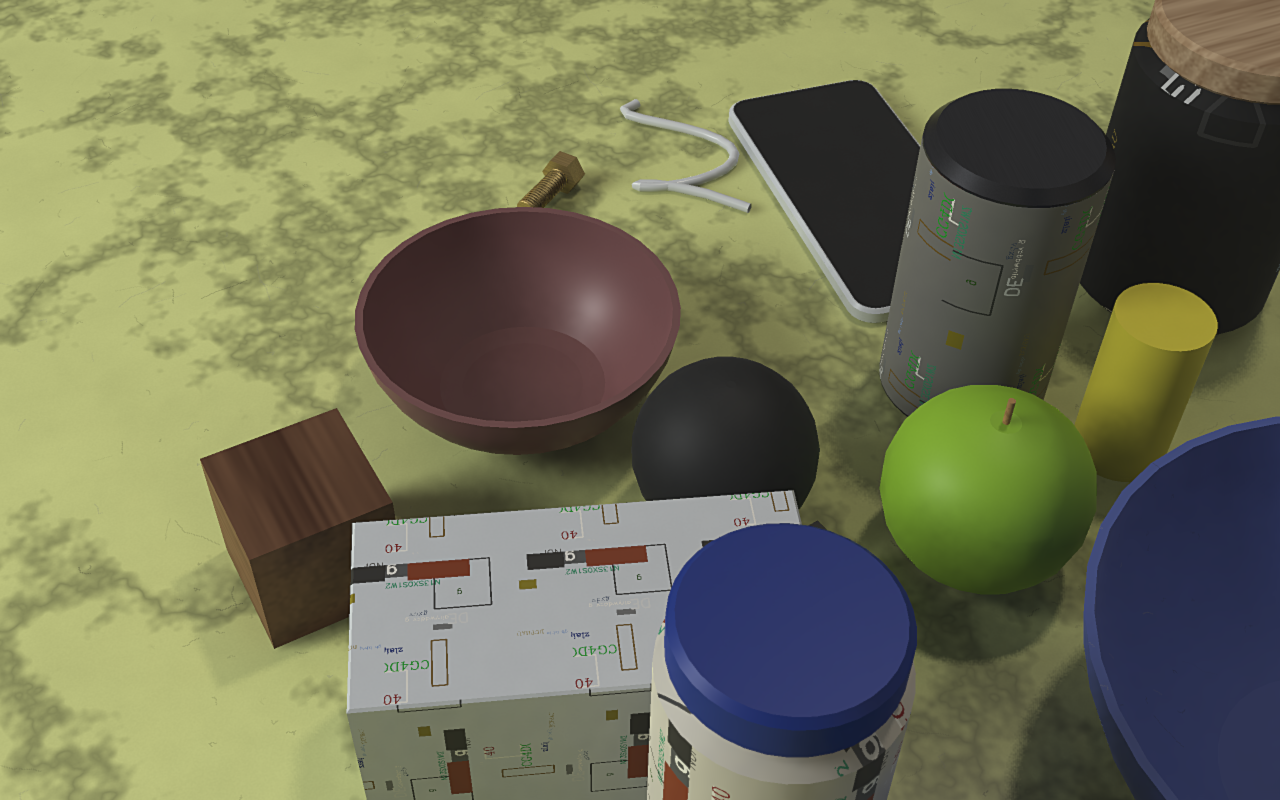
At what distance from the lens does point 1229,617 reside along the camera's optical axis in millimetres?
500

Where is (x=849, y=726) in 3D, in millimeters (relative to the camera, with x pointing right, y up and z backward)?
(44, -69, -313)

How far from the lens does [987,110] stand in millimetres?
518

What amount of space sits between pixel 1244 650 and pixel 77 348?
45.9 centimetres

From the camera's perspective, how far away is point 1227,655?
49.7cm

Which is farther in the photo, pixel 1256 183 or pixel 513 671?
pixel 1256 183

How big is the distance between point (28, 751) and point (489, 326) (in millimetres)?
237

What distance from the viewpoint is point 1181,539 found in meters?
0.491

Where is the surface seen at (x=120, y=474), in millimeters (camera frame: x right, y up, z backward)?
(-196, -28, -555)

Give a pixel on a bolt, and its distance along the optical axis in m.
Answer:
[554,180], 0.665 m

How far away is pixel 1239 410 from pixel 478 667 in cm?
34.6

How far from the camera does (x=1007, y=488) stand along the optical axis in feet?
1.563

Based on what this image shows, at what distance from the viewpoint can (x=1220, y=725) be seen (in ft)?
1.582

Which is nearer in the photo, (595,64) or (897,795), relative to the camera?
(897,795)

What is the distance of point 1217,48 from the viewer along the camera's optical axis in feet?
1.741

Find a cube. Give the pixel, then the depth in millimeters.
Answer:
(295, 520), 478 millimeters

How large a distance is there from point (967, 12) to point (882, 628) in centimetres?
54.7

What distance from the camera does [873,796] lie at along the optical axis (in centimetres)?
34.2
